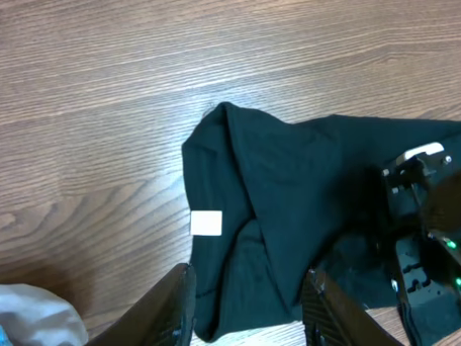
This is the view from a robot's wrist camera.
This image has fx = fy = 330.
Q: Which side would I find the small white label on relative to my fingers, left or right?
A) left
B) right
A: A)
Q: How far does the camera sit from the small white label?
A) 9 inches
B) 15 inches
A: B)
